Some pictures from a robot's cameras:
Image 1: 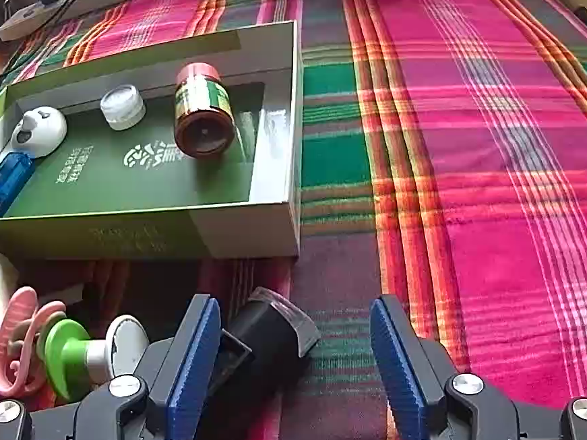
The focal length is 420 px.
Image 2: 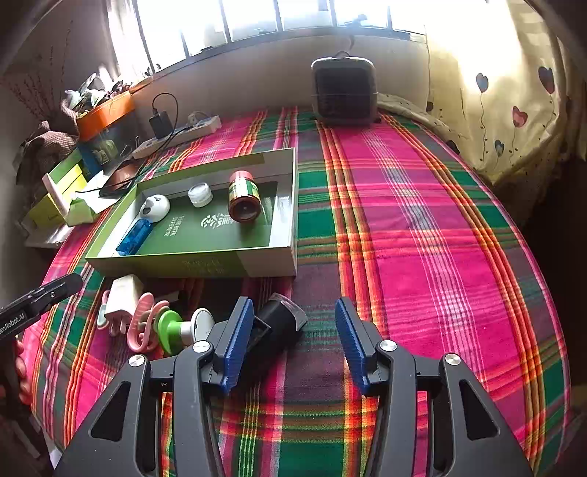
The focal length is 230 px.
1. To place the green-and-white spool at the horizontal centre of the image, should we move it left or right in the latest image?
right
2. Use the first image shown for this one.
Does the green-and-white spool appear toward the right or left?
left
